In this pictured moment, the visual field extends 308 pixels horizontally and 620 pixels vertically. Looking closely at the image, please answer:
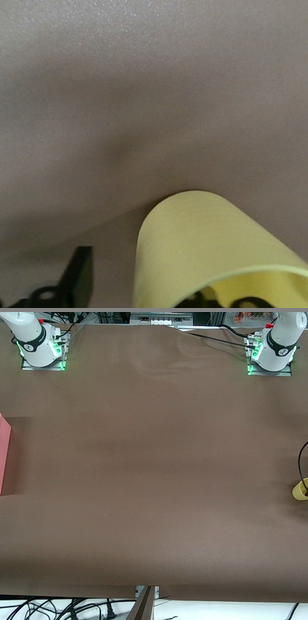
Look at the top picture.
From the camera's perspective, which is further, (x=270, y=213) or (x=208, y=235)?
(x=270, y=213)

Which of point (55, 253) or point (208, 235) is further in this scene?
point (55, 253)

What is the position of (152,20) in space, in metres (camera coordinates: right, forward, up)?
(-0.001, 0.156, 0.061)

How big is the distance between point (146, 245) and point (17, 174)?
0.071 m

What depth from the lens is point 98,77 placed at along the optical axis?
16.0 cm

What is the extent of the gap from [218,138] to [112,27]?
0.244 ft

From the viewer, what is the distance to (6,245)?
0.585 ft

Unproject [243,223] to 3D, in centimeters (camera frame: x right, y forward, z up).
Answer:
(3.6, 14.2, -2.8)

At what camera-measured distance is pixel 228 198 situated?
0.617 feet

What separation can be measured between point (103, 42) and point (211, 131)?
0.223 feet

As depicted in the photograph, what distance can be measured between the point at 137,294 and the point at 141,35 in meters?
0.109

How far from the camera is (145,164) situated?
176 mm

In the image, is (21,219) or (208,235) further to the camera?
(21,219)

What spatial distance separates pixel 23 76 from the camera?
0.511 feet

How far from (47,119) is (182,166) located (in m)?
0.070

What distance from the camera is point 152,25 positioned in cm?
15.7

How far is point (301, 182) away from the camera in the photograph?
19.2 cm

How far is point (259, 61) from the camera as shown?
169 mm

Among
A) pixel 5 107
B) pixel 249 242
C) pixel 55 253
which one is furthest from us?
pixel 55 253

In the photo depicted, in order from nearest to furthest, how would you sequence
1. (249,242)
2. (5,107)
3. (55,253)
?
(249,242), (5,107), (55,253)

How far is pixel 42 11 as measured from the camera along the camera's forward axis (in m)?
0.149

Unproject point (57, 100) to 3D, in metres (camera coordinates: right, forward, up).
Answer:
(-0.045, 0.161, 0.025)

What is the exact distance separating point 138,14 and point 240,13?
0.048m
